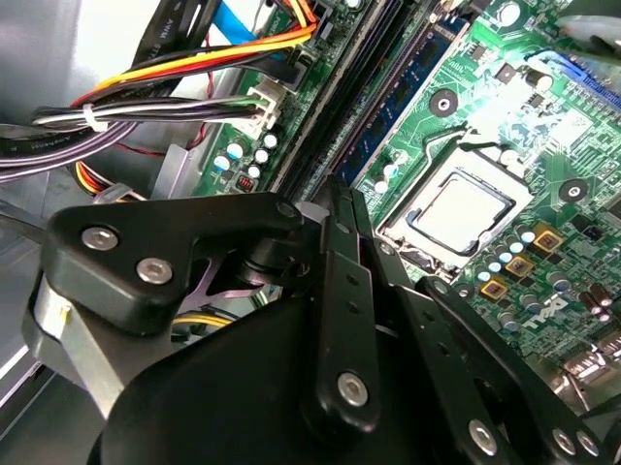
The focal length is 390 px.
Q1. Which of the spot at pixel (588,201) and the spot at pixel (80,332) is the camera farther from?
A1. the spot at pixel (588,201)

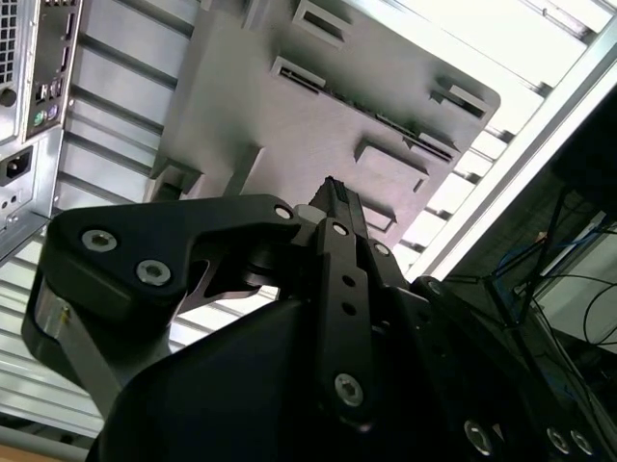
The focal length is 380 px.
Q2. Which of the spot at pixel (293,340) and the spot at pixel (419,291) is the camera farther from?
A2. the spot at pixel (419,291)

